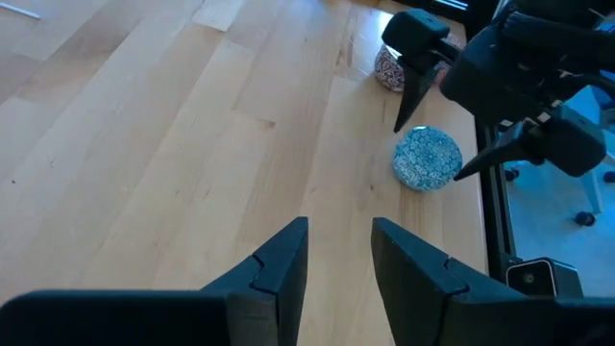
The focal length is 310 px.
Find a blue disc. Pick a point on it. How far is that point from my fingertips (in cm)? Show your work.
Where the fingertips would meet: at (339, 230), depth ≈ 11.0 cm
Blue disc: at (428, 161), depth ≈ 29.3 cm
Forward = object depth - fingertip depth = 29.3 - 11.0 = 18.3 cm
Right of the fingertips ≈ 10.1 cm
Down from the fingertips ≈ -3.2 cm
Straight-line distance = sqrt(forward^2 + right^2 + down^2) = sqrt(18.3^2 + 10.1^2 + (-3.2)^2) = 21.1 cm
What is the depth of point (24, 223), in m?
0.232
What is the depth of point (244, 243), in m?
0.258
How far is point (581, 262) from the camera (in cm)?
133.4
